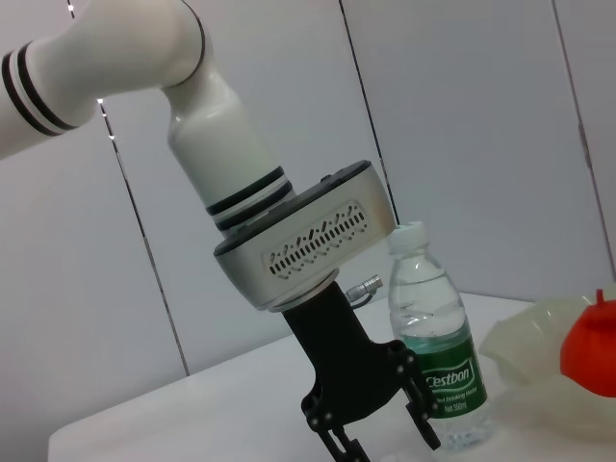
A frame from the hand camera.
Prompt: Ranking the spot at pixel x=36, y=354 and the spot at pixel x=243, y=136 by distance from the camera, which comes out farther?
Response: spot at pixel x=36, y=354

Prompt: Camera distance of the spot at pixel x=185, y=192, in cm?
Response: 87.2

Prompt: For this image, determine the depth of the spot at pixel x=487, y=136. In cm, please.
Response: 75.6

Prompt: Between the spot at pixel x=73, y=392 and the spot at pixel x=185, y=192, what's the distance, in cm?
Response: 32.2

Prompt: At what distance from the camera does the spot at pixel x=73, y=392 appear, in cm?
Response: 82.8

